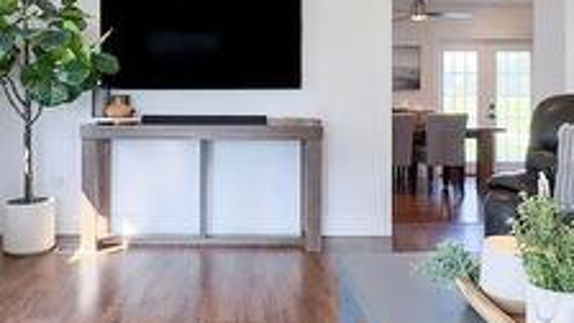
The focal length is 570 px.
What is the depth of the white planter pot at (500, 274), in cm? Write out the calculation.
Opposite edges: (509, 235), (504, 310)
True size ≈ 18.7 cm
Size in the image = sqrt((509 - 504)^2 + (310 - 235)^2) = 75 px
Distance = focal length * true size / size in the image = 570 * 18.7 / 75 = 142.1 cm
